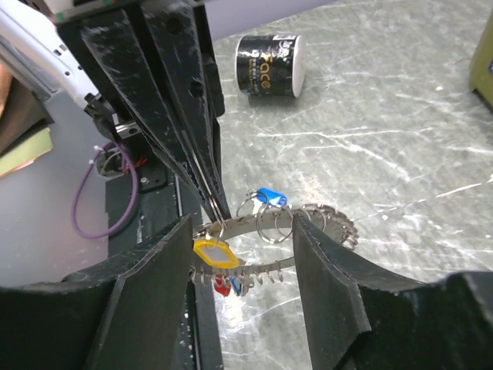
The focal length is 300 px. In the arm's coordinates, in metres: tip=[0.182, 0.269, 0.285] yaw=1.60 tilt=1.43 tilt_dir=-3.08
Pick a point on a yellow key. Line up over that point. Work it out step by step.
Yellow key: at (216, 253)
Spot straight below the gripper: (294, 311)
Error right in the picture ≈ -0.027 m
Error up in the picture ≈ 0.000 m
Picture right, in the arm's axes = (cos(yaw), sin(yaw)) = (cos(1.60), sin(1.60)) = (-0.029, 1.000)
Picture up, in the arm's axes = (-sin(yaw), cos(yaw)) = (-1.000, -0.029)
Move = error right × picture right + error up × picture up = -0.027 × (-0.029, 1.000) + 0.000 × (-1.000, -0.029) = (0.001, -0.027) m
New position = tip + move = (0.182, 0.269) + (0.001, -0.027) = (0.183, 0.242) m
Length of the move = √(0.001² + (-0.027)²) = 0.027 m
Lined up before moving (within 0.02 m)? 0.027 ≥ 0.02, so no
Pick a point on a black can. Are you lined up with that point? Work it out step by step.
Black can: at (269, 65)
Spot straight below the gripper: (294, 311)
Error right in the picture ≈ -0.007 m
Error up in the picture ≈ 0.356 m
Picture right, in the arm's axes = (cos(yaw), sin(yaw)) = (cos(1.60), sin(1.60)) = (-0.029, 1.000)
Picture up, in the arm's axes = (-sin(yaw), cos(yaw)) = (-1.000, -0.029)
Move = error right × picture right + error up × picture up = -0.007 × (-0.029, 1.000) + 0.356 × (-1.000, -0.029) = (-0.356, -0.017) m
New position = tip + move = (0.182, 0.269) + (-0.356, -0.017) = (-0.174, 0.252) m
Length of the move = √((-0.356)² + (-0.017)²) = 0.356 m
Lined up (within 0.02 m)? 0.356 ≥ 0.02, so no
